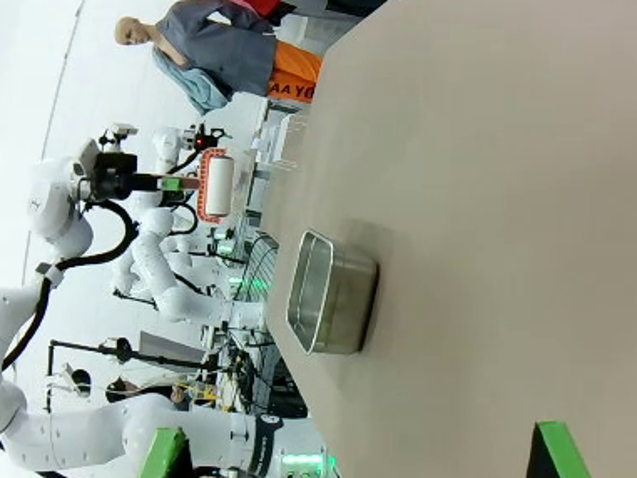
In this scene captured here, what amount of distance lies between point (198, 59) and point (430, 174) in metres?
2.70

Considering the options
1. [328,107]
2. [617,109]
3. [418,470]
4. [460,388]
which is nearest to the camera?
[617,109]

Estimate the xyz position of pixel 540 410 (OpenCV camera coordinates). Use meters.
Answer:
(0.128, 0.099, 0.325)

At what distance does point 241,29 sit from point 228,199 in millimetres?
2196

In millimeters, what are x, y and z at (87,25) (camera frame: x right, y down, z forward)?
(-1722, -1587, 4107)

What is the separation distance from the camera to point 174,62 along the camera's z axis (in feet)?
10.07

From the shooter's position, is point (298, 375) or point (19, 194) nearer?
point (298, 375)

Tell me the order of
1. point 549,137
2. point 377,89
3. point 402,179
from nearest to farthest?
point 549,137, point 402,179, point 377,89

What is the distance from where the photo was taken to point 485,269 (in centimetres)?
42.8

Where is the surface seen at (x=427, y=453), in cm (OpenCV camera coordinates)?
(8.4, 16.8, 44.9)

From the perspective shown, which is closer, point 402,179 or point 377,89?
point 402,179

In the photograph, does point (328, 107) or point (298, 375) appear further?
point (328, 107)

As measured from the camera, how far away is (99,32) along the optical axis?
13.576 feet

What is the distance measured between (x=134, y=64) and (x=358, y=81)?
3763mm

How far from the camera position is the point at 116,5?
13.571 ft

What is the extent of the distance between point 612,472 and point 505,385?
11.6 cm

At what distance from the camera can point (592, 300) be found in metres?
0.30

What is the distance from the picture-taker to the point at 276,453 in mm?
1102

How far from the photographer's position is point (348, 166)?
2.813ft

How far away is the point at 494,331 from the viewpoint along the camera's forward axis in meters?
0.40

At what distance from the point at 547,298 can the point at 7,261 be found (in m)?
4.63

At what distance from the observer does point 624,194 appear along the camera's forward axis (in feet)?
0.97

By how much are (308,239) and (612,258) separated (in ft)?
1.71
